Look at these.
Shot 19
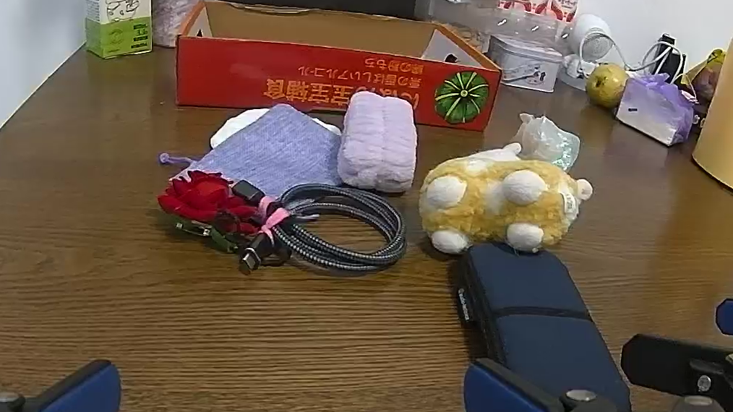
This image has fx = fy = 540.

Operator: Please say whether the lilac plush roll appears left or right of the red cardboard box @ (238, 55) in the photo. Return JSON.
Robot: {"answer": "right"}
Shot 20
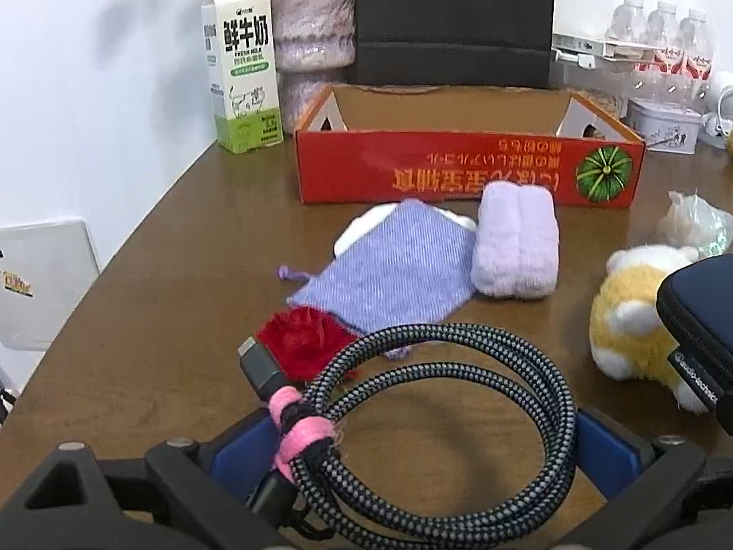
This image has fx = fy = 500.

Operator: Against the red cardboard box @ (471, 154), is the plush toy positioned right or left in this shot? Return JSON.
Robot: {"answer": "right"}
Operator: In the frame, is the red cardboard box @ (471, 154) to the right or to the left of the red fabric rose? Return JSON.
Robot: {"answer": "right"}
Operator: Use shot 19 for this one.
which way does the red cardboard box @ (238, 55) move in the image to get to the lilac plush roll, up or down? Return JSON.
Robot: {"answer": "down"}
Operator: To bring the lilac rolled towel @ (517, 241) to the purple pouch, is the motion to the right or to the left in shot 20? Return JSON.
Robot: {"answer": "left"}
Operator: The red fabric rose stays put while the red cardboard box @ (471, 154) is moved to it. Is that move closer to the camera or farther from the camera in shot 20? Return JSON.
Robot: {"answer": "closer"}
